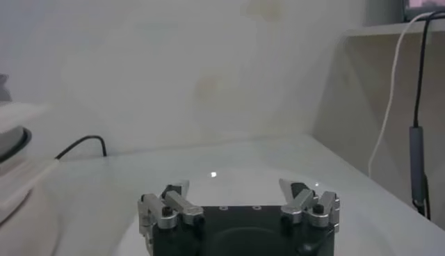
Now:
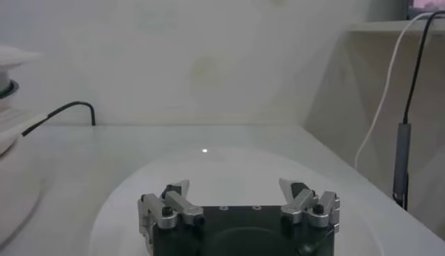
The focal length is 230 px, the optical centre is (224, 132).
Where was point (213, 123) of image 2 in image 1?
[220, 142]
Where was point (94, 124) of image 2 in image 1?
[105, 155]
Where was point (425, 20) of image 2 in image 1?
[423, 21]
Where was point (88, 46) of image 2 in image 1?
[94, 81]
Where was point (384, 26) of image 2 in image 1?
[381, 30]
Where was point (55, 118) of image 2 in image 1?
[67, 155]
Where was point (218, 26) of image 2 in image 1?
[217, 48]
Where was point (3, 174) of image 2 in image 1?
[21, 222]
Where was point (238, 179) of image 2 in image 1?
[250, 201]
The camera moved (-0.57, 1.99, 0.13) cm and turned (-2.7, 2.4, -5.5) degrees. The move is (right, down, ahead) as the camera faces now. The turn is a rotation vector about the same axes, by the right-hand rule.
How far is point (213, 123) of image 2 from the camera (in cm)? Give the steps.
Same point in image 1: (220, 142)
Lens distortion: small
Without the rotation = (220, 142) rotated by (2.7, -2.4, 5.5) degrees = (210, 130)
Disparity in y = 130 - 123 = 7 px, too small to triangulate
Estimated depth ≈ 60.7 cm
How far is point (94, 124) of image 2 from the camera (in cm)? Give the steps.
Same point in image 1: (105, 155)
Lens distortion: small
Without the rotation = (105, 155) rotated by (2.7, -2.4, 5.5) degrees = (92, 132)
Disparity in y = 132 - 124 = 8 px, too small to triangulate
Estimated depth ≈ 54.5 cm
